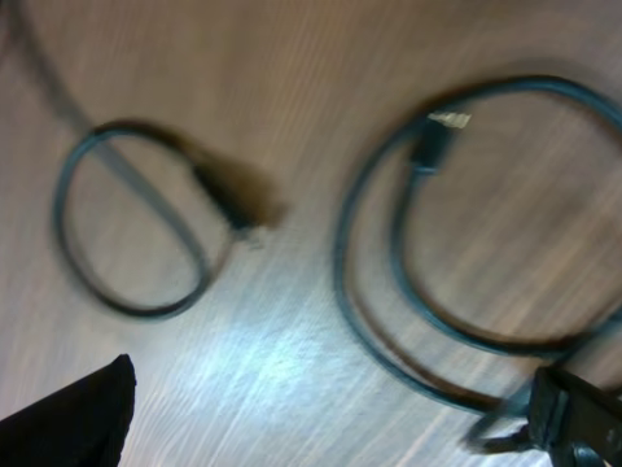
Prompt: Along the viewing direction, how far away is the surface at 4,112? Measure in millimeters.
Response: Along the camera's viewing axis, the surface at 4,112 is 257mm out.

Prompt: Camera distance of the surface at 601,295? Measure in millimeters.
Response: The z-distance from the camera to the surface at 601,295 is 167mm.

Prompt: closest to cam between the surface at 534,370 and the surface at 218,223?
Response: Weighing the surface at 534,370 against the surface at 218,223 for camera distance, the nearer is the surface at 534,370.

